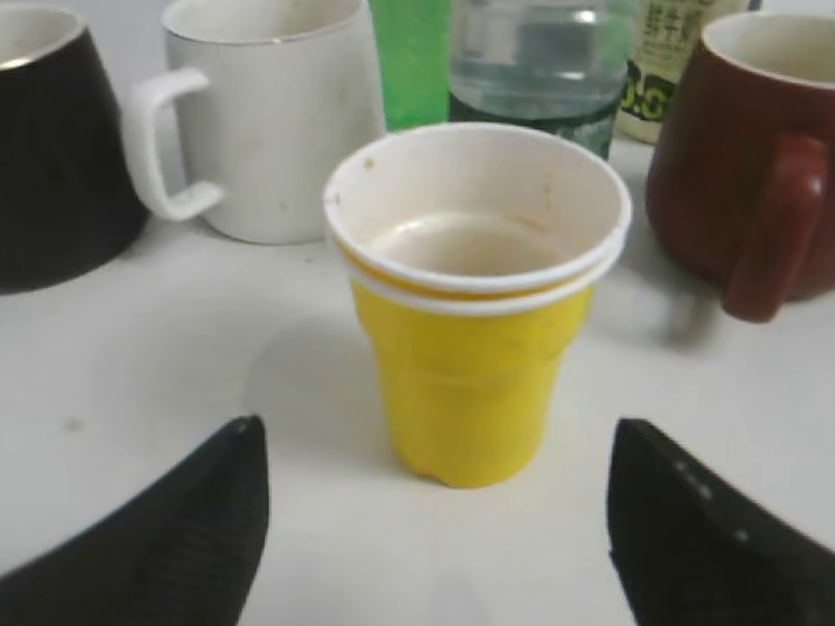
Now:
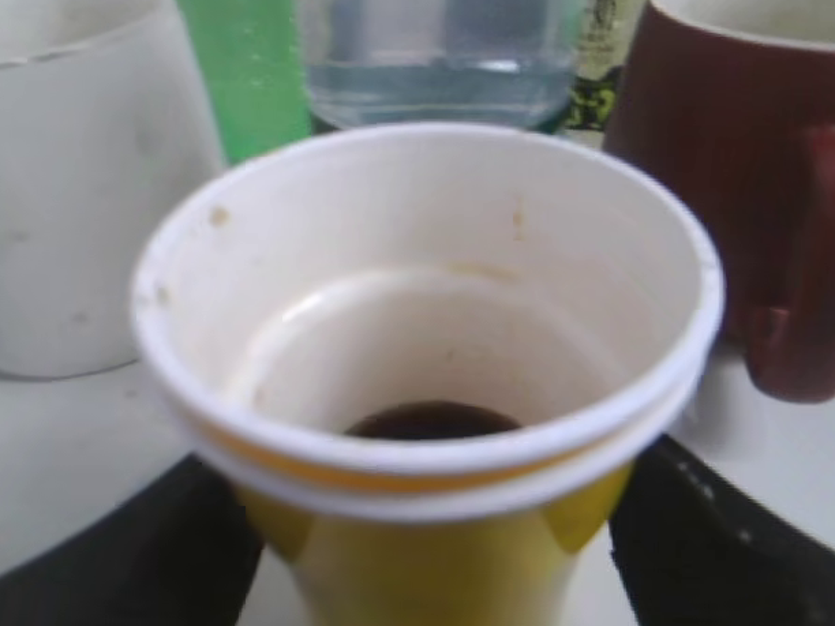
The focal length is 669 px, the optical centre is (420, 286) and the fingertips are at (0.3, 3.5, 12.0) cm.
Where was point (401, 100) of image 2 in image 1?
[507, 87]
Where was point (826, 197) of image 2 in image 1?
[777, 182]
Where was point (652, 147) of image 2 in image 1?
[689, 139]
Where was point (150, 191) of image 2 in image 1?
[339, 132]
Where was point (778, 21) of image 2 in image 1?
[805, 56]
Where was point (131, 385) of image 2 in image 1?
[309, 255]
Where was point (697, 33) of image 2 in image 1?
[728, 65]
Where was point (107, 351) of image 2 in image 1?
[295, 232]
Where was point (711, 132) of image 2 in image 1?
[723, 133]
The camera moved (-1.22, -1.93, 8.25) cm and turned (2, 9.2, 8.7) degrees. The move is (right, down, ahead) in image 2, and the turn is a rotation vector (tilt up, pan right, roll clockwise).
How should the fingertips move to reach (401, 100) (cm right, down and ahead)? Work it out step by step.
Match in image 1: (507, 87)
Lens distortion: small
With the camera's turn undone = (507, 87) rotated by (-2, -9.2, -8.7) degrees = (370, 110)
Disparity in x = 370 - 401 = -31 px
Pixels from centre = 370 - 420 = -50 px
Depth = (focal length * move right - pixels from centre * move ahead) / disparity = (669 * (-1.22) - (-50) * 8.25) / (-31) = (-816.18 - (-412.5)) / (-31) = -403.68 / (-31) = 13.0 cm
Right of the camera = (x - centre x) * depth / focal length = (401 - 420) * 13.0 / 669 = -0.4 cm
Down from the camera = (y - centre y) * depth / focal length = (100 - 286) * 13.0 / 669 = -3.6 cm
Offset = (right, down, depth) - fingertips = (-0.4, -3.6, 13.0) - (0.3, 3.5, 12.0) = (-0.7, -7.1, 1.0) cm
If I closed now, would that point be between the fingertips? no
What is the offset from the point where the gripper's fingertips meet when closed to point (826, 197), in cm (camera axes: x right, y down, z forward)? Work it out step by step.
Match in image 1: (777, 182)
Lens distortion: small
With the camera's turn undone = (777, 182) rotated by (-2, -9.2, -8.7) degrees = (631, 171)
Disparity in x = 631 - 826 = -195 px
Pixels from centre = 631 - 420 = 211 px
Depth = (focal length * move right - pixels from centre * move ahead) / disparity = (669 * (-1.22) - 211 * 8.25) / (-195) = (-816.18 - 1740.75) / (-195) = -2556.93 / (-195) = 13.1 cm
Right of the camera ≈ 7.8 cm
Down from the camera ≈ -1.7 cm
Offset = (right, down, depth) - fingertips = (7.8, -1.7, 13.1) - (0.3, 3.5, 12.0) = (7.5, -5.2, 1.1) cm
If I closed now, would that point be between the fingertips? no
